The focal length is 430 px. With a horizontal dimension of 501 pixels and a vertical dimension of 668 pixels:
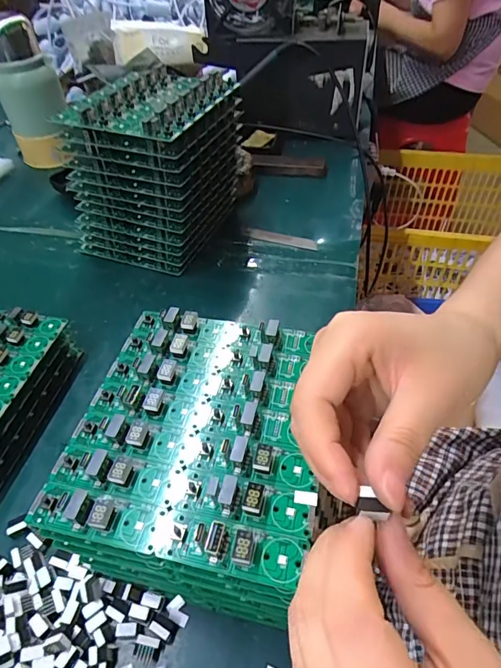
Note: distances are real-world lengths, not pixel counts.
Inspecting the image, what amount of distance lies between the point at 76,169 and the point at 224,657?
16.59 inches

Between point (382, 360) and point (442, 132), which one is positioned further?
point (442, 132)

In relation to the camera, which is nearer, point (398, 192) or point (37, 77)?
point (37, 77)

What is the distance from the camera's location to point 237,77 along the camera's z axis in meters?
0.611

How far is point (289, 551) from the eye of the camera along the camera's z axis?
19.3cm

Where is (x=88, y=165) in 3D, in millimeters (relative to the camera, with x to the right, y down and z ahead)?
(-158, -164, 418)

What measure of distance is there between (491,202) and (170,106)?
4.227ft

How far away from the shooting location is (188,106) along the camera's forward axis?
1.306 ft

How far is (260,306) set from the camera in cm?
43.5

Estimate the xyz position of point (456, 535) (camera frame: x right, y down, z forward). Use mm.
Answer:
(157, 154, 327)

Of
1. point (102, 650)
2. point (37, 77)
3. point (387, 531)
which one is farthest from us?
point (37, 77)

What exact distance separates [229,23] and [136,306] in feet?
1.347

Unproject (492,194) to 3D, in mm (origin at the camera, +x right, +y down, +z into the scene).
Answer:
(752, -435, 1331)

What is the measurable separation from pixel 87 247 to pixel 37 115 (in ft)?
0.782

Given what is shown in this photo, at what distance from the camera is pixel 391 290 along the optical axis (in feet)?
3.943

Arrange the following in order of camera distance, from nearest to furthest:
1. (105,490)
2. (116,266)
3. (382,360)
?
(382,360)
(105,490)
(116,266)

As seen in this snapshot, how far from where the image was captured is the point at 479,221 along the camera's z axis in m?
1.415

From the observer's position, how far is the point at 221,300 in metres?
0.442

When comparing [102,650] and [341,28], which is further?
[341,28]

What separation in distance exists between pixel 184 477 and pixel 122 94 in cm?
37.8

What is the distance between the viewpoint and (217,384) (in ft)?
0.848

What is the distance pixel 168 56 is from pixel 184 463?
25.21 inches

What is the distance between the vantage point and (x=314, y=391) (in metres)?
0.169
